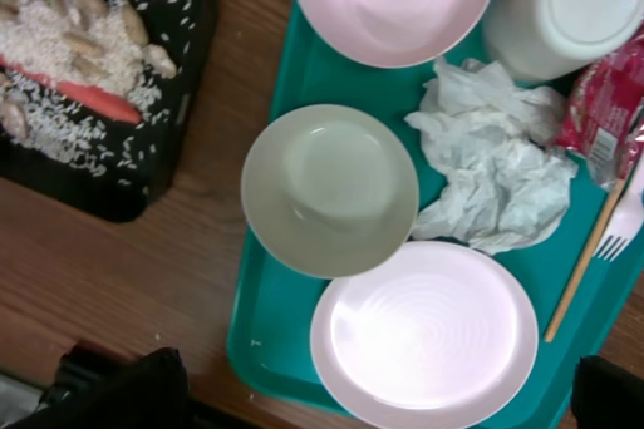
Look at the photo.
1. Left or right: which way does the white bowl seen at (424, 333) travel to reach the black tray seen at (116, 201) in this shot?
Left
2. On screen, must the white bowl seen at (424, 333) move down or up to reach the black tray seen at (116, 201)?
Up
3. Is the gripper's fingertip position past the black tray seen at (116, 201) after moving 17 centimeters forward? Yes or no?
No
